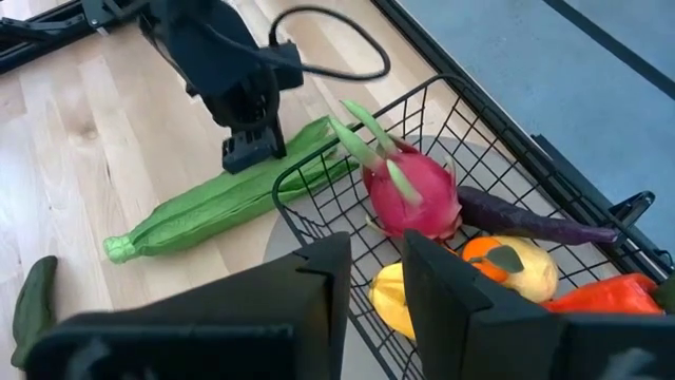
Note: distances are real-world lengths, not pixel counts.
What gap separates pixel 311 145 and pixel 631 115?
1.425 metres

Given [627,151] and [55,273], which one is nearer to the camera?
[55,273]

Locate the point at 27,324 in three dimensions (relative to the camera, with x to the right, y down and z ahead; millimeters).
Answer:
(-351, 154, 386)

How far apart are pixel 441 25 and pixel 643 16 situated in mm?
839

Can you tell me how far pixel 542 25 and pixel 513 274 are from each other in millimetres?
1607

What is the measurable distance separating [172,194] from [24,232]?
0.212 metres

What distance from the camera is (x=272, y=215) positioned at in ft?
1.445

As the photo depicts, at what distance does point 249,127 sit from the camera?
14.06 inches

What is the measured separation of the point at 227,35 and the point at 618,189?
1.385 metres

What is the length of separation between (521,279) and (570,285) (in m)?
0.105

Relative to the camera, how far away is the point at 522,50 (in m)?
1.441

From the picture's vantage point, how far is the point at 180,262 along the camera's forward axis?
1.400 ft

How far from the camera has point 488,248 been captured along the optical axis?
32.2 cm

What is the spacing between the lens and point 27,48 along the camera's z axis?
0.594m

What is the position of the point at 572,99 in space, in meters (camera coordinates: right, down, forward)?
(0.923, -0.351, 1.318)

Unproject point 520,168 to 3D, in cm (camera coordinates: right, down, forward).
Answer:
(23.5, -2.7, 43.2)

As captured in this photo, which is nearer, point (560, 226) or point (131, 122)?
point (560, 226)

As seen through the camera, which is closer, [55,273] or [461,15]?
[55,273]

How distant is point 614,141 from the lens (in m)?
1.230

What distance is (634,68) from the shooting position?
4.423 ft

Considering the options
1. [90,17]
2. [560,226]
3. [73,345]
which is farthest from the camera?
[90,17]

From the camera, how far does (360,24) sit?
56.2 cm

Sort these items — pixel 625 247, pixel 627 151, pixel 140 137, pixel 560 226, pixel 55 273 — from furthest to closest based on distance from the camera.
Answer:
pixel 627 151 → pixel 140 137 → pixel 55 273 → pixel 625 247 → pixel 560 226
